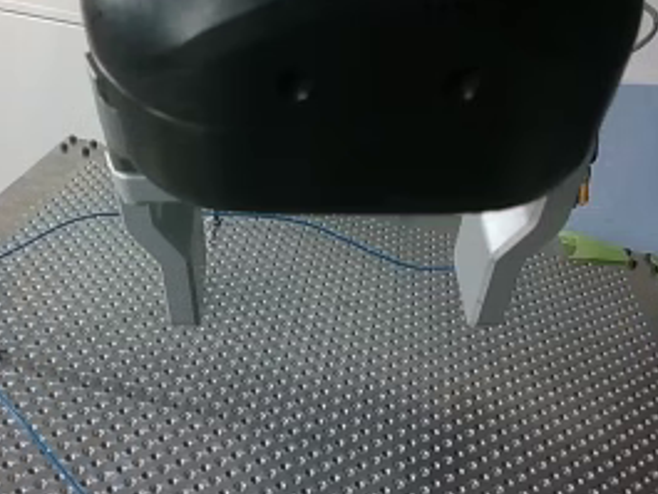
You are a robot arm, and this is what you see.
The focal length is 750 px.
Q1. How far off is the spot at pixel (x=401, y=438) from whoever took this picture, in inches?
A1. ~25.4in.

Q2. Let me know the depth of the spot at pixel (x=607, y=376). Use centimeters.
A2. ~78.3cm.

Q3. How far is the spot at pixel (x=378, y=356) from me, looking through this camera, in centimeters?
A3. ~74.0cm.

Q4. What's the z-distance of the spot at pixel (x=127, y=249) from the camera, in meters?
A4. ~0.825m.

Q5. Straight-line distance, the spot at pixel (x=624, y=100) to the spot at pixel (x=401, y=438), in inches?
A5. ~29.2in.

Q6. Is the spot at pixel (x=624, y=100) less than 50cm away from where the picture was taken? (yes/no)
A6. No.

